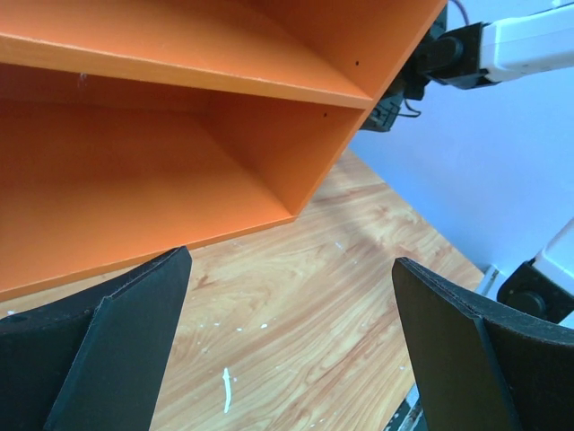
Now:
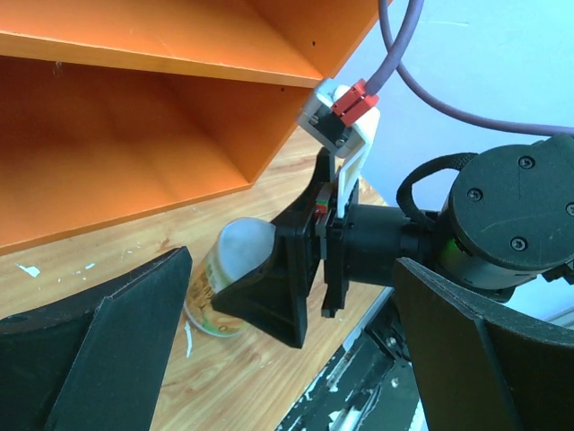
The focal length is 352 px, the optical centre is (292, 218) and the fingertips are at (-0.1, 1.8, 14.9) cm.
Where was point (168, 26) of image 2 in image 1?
[204, 45]
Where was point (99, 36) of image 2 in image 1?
[128, 48]
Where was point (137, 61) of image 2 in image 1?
[171, 75]
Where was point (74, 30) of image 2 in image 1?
[102, 41]
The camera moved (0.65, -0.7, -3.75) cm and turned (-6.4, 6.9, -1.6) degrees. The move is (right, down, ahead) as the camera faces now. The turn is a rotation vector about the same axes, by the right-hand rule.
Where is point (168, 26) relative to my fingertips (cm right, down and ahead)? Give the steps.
Same point in image 1: (204, 45)
Lens distortion: small
Without the rotation = (204, 45) rotated by (6.4, -6.9, 1.6) degrees = (156, -19)
Disparity in y = -19 − 26 = -45 px
Pixels from centre = -19 − 218 = -237 px
Depth = (focal length × move down − pixels from centre × move ahead) ÷ disparity = (352 × (-0.7) − (-237) × (-3.75)) ÷ (-45) = (-246.4 − 888.75) ÷ (-45) = -1135.15 ÷ (-45) = 25.2 cm
Right of the camera ≈ -9.1 cm
Down from the camera ≈ -13.9 cm
From the fingertips = (right, down, depth) − fingertips = (-9.1, -13.9, 25.2) − (-0.1, 1.8, 14.9) = (-9.0, -15.7, 10.3) cm
Is that point where the fingertips would close? no
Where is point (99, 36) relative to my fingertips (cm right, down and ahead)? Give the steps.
Same point in image 1: (128, 48)
Lens distortion: small
Without the rotation = (128, 48) rotated by (6.4, -6.9, 1.6) degrees = (66, -24)
Disparity in y = -24 − 36 = -60 px
Pixels from centre = -24 − 218 = -242 px
Depth = (focal length × move down − pixels from centre × move ahead) ÷ disparity = (352 × (-0.7) − (-242) × (-3.75)) ÷ (-60) = (-246.4 − 907.5) ÷ (-60) = -1153.9 ÷ (-60) = 19.2 cm
Right of the camera ≈ -10.7 cm
Down from the camera ≈ -10.1 cm
From the fingertips = (right, down, depth) − fingertips = (-10.7, -10.1, 19.2) − (-0.1, 1.8, 14.9) = (-10.6, -11.9, 4.3) cm
Is that point where the fingertips would close? no
